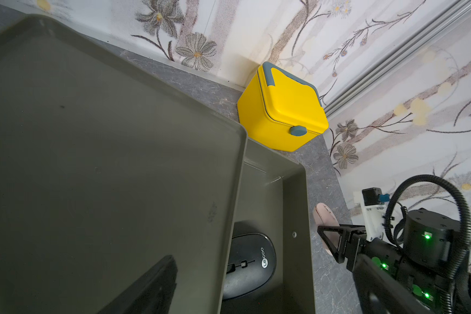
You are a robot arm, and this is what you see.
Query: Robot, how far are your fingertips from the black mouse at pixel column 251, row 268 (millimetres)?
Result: It's 125 millimetres.
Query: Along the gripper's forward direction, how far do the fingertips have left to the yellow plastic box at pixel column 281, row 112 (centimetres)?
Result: Roughly 35.7 centimetres ahead of the tips.
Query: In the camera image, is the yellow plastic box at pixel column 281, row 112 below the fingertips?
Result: No.
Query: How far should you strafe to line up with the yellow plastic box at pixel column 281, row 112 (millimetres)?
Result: About 43 millimetres to the right, I think.
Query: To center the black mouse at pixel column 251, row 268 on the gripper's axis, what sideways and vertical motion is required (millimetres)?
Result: Go 14 millimetres to the left and 103 millimetres down.
